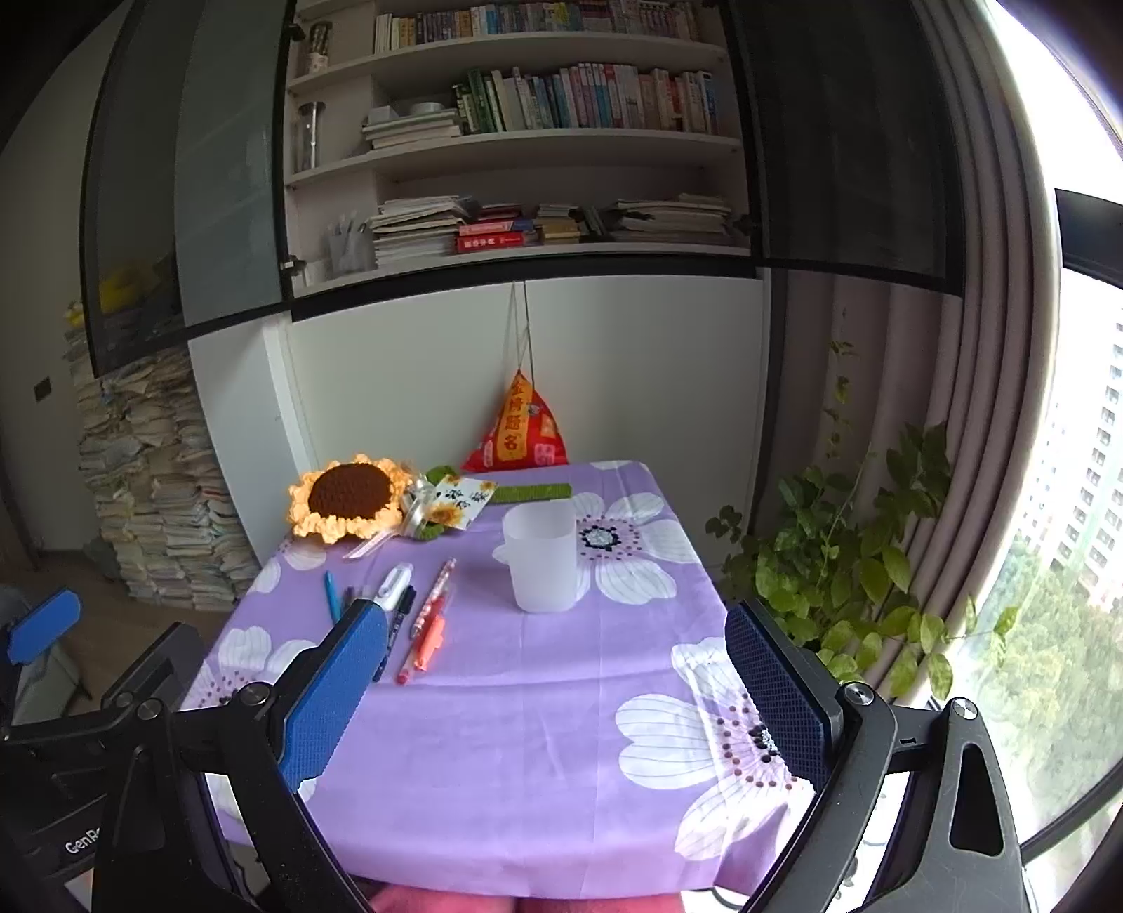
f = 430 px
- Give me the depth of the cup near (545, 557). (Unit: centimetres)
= 39.4
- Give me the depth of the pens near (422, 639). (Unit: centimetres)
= 39.0
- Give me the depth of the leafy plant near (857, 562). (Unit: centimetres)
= 56.8
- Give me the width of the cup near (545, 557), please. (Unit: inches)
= 2.6
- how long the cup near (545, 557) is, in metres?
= 0.113
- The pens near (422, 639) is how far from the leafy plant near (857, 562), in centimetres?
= 64.1
